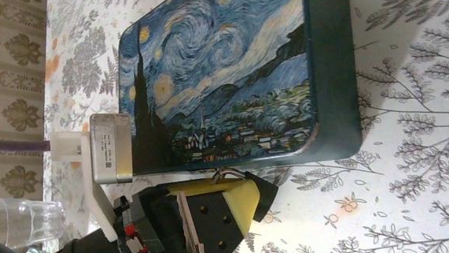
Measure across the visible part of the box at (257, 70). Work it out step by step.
Physical span ≈ 18.4 cm
Opposite edges: (118, 81), (354, 64)
Span in pixels = sqrt((354 - 118)^2 + (81 - 64)^2) = 237 px
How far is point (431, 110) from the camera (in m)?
0.176
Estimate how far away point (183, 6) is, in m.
0.212
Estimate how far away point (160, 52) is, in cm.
22.9
